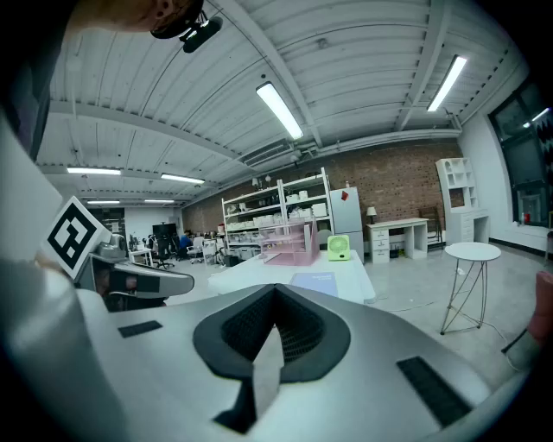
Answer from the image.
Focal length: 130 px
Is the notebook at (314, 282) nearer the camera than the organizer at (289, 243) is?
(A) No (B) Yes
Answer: B
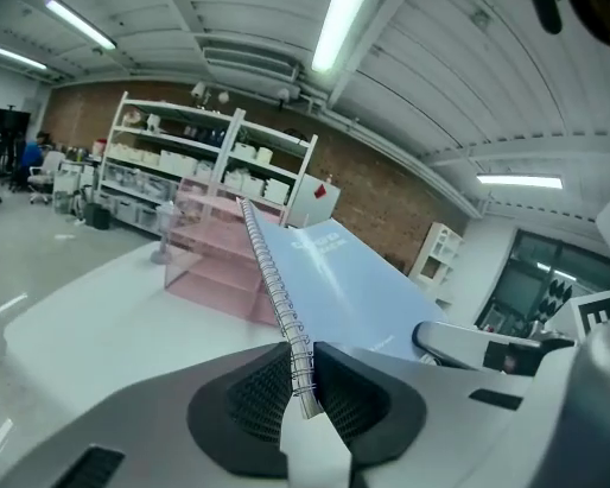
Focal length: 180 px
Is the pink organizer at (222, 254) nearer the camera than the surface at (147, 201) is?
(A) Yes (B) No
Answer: A
